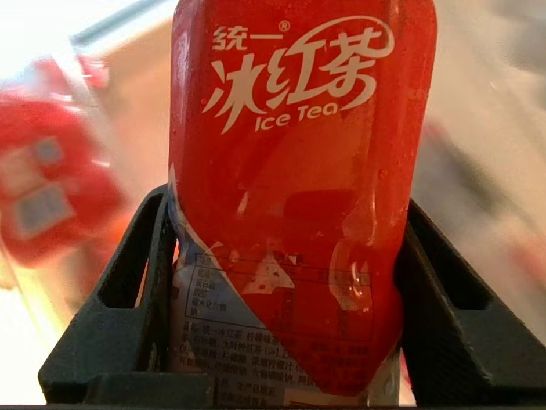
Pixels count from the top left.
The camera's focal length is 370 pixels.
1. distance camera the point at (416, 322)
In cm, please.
Looks like 8.2 cm.
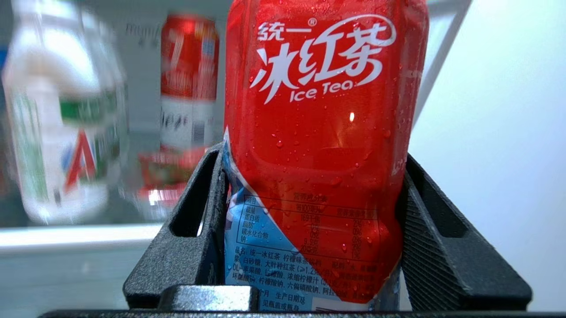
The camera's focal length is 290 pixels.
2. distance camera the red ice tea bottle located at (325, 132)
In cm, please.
Looks like 7.3 cm.
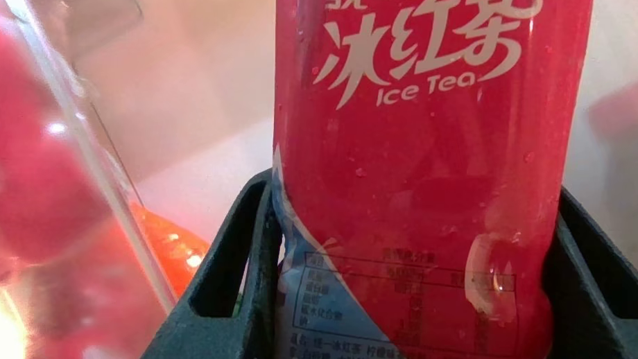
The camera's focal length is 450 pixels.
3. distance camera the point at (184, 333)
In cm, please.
Looks like 7.2 cm.
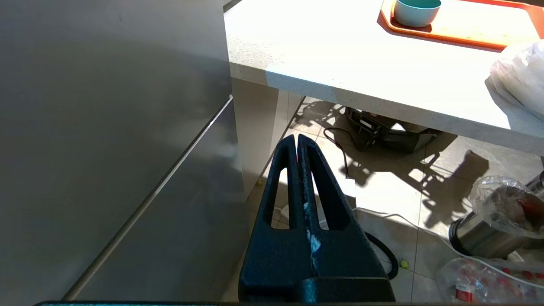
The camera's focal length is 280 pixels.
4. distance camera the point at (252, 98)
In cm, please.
Looks like 94.4 cm.
